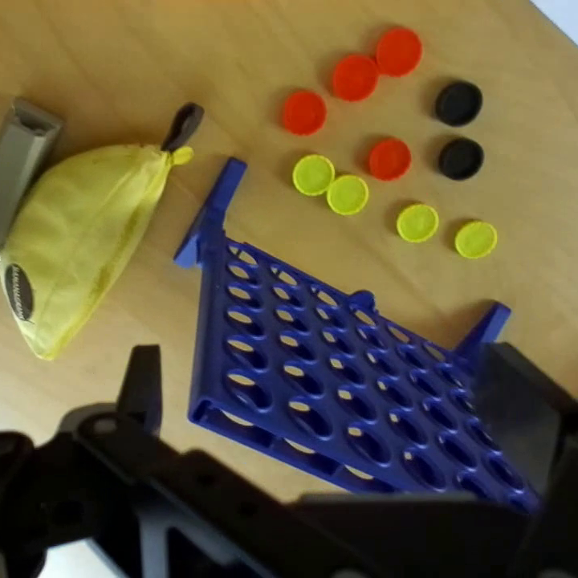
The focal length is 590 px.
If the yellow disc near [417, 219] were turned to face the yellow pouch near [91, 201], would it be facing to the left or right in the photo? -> Left
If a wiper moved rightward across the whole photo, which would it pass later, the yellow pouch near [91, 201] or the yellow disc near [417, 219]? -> The yellow disc
